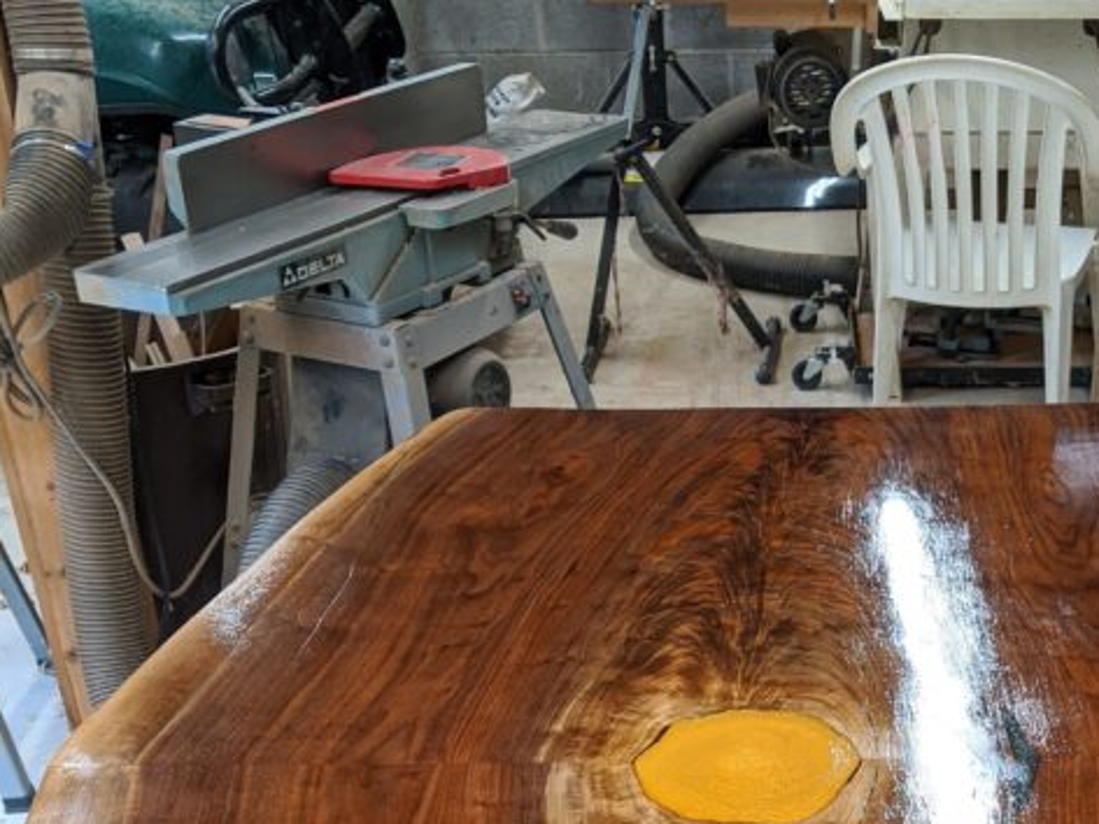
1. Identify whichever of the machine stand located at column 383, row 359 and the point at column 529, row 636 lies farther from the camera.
Farther: the machine stand located at column 383, row 359
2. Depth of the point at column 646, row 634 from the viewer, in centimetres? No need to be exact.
Close to 327 centimetres.
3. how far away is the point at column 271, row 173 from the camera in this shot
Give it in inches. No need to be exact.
Looks like 172 inches.
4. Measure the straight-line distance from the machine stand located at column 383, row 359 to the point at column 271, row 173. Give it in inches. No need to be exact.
Roughly 14 inches.
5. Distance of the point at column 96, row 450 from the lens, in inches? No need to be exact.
The point at column 96, row 450 sits about 170 inches away.
